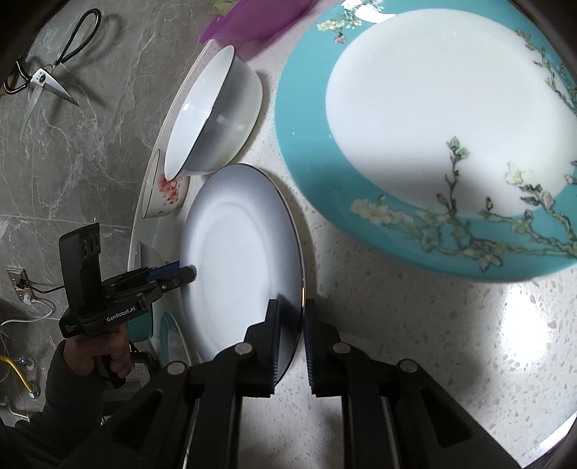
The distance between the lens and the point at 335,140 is 10.6 cm.
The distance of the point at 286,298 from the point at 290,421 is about 9.5 cm.
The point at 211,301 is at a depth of 19.7 cm.
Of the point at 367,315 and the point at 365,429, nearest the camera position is the point at 365,429.
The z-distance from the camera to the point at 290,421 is 12.3 cm.
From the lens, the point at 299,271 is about 11.8 cm away.
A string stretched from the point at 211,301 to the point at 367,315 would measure 15.1 cm.
